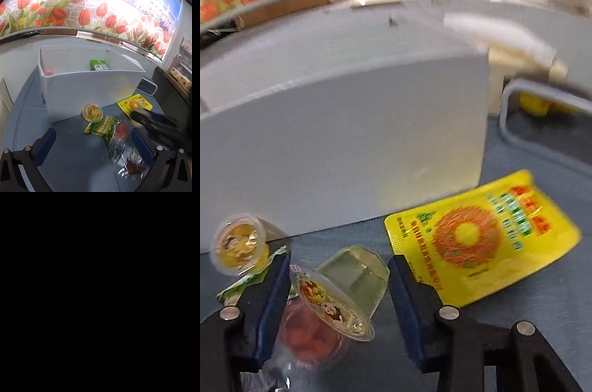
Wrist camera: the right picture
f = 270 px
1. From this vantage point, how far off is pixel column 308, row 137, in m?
~0.146 meters
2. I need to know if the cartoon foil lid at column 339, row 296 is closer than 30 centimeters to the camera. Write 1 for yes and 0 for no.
1
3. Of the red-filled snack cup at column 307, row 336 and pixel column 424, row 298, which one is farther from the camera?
the red-filled snack cup at column 307, row 336
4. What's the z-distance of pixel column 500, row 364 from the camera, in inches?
~2.9 inches
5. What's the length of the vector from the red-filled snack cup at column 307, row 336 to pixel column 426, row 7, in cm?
~47.3 centimeters
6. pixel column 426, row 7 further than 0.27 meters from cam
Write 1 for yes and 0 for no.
1
